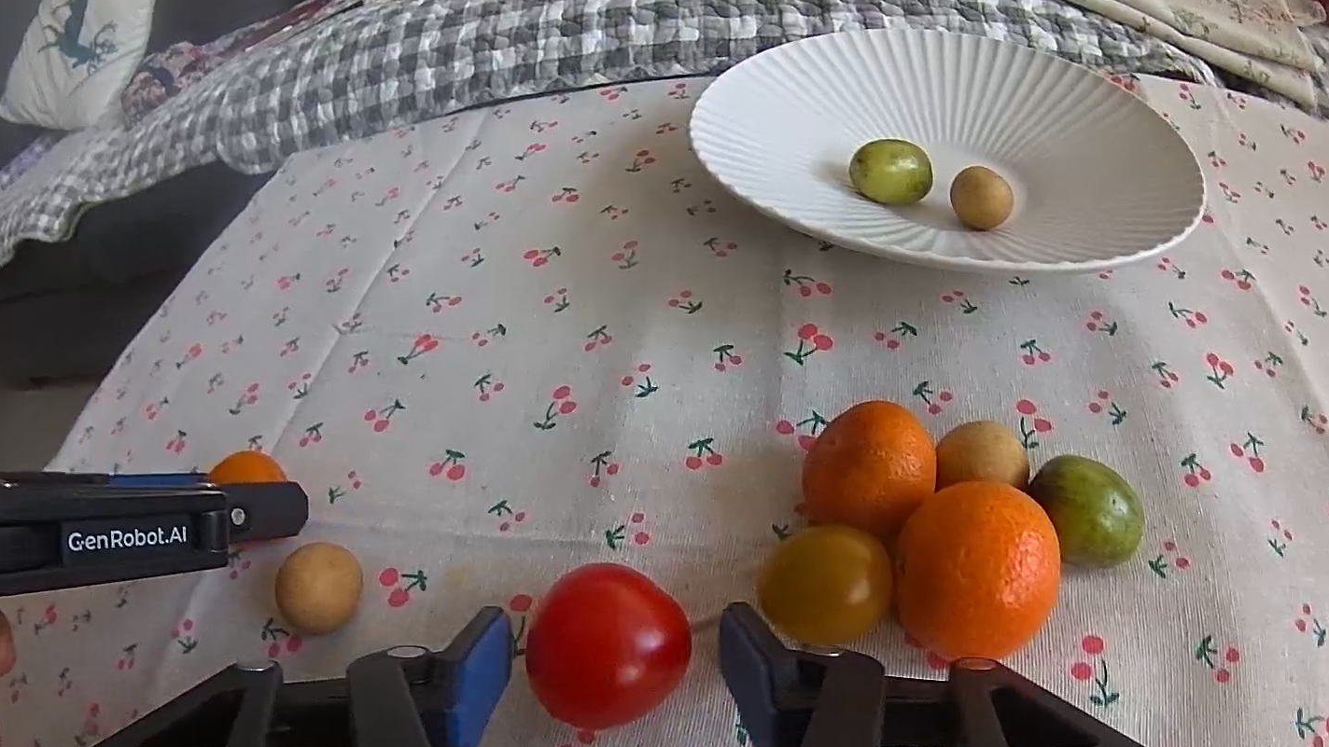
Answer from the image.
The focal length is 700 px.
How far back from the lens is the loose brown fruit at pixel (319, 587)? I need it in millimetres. Approximately 186 mm.
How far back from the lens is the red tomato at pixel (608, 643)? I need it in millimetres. Approximately 123 mm.
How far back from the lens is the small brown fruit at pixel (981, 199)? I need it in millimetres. Approximately 222 mm.
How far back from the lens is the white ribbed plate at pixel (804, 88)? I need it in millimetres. Approximately 285 mm.
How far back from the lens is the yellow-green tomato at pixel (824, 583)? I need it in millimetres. Approximately 151 mm.
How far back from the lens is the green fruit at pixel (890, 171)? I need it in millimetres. Approximately 236 mm.
